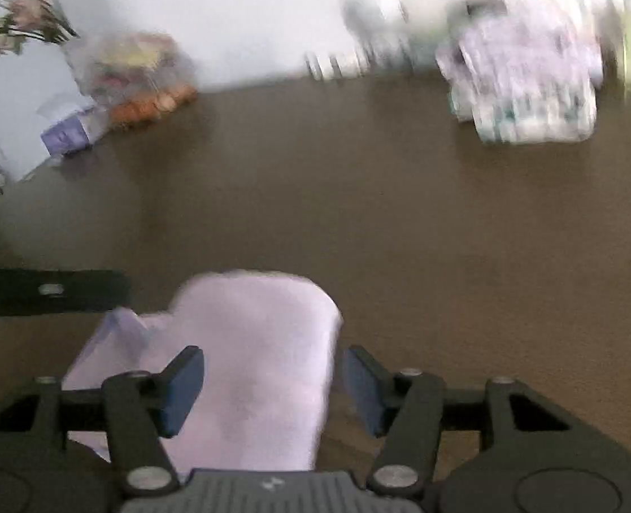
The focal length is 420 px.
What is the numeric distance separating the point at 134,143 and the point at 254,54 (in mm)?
281

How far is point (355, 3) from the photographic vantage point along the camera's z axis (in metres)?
0.574

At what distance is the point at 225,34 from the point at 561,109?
62.9cm

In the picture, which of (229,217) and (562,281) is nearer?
(562,281)

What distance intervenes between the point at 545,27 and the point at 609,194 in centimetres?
17.3

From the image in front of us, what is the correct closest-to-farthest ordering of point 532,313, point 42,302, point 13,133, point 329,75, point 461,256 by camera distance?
point 42,302 < point 532,313 < point 461,256 < point 329,75 < point 13,133

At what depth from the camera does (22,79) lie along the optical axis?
3.774 feet

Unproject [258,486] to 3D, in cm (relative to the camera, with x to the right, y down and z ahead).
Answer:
(-0.8, 3.3, 5.4)

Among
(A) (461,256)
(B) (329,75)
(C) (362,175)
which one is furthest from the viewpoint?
(B) (329,75)

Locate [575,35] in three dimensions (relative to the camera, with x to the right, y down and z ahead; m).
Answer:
(0.244, -0.199, 0.295)

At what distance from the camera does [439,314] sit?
238mm

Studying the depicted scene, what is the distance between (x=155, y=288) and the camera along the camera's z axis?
0.335m

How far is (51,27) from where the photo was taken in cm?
71.3

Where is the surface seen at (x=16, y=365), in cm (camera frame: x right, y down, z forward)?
(-27.1, 10.2, 30.6)

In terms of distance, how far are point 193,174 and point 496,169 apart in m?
0.347

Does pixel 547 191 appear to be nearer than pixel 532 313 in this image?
No

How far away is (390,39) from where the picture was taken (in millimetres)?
561

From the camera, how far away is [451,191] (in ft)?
1.069

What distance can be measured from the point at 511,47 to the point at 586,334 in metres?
0.265

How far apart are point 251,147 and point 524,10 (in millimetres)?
372

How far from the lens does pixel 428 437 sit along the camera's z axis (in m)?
0.071

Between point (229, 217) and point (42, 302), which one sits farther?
point (229, 217)

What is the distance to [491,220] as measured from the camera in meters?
0.286
